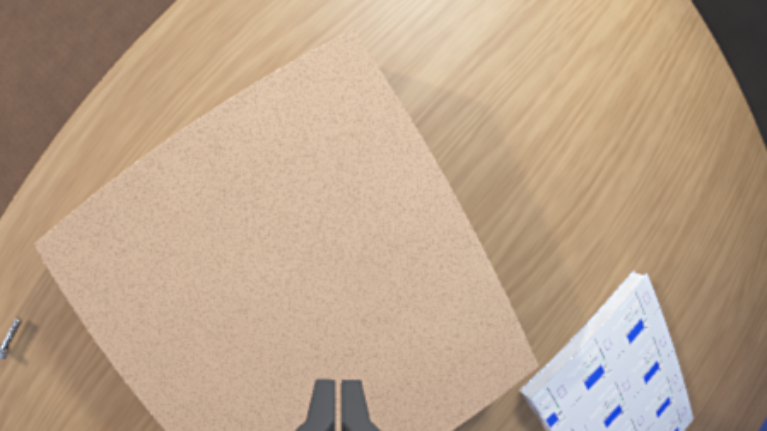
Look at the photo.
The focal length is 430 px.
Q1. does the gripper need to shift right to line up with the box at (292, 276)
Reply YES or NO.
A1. NO

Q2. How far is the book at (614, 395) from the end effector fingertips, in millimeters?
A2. Estimated at 335 mm.

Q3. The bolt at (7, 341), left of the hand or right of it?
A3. Left, I think.

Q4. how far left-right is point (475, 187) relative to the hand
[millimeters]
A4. About 99 mm to the right, I think.

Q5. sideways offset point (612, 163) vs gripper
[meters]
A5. 0.236 m to the right, roughly.

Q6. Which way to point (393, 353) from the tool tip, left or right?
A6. From what I can see, right.

